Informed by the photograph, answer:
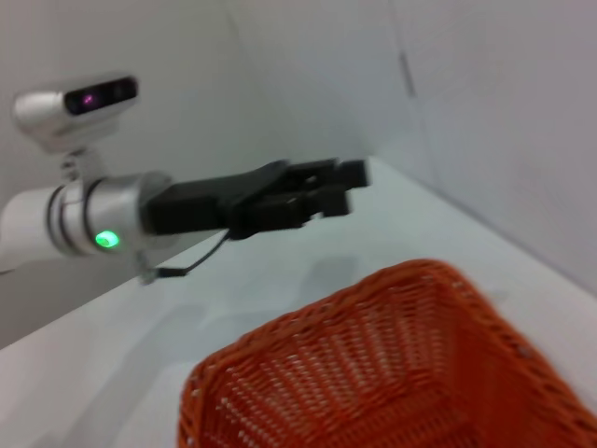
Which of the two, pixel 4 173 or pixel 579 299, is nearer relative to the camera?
pixel 579 299

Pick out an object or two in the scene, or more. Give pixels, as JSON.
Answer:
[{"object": "basket", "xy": [392, 374]}]

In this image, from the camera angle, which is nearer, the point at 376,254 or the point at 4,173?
the point at 376,254

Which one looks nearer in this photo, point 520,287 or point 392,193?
point 520,287

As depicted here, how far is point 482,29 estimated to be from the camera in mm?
402

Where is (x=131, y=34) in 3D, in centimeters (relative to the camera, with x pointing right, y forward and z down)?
(-26.4, 86.7, -29.1)

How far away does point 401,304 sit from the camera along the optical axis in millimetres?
415

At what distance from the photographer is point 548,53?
35.2 cm

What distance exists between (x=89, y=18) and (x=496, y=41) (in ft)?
2.141

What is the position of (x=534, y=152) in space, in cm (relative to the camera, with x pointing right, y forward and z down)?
(16.7, 41.5, -5.3)

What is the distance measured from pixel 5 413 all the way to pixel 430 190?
540mm

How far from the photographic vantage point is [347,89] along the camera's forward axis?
0.684 meters

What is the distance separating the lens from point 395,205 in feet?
2.157

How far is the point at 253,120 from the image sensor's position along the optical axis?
1.008m

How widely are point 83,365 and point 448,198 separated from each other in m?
0.454

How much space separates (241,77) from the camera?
0.969 m

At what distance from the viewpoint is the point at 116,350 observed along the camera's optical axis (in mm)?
658

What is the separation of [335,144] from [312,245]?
222 millimetres
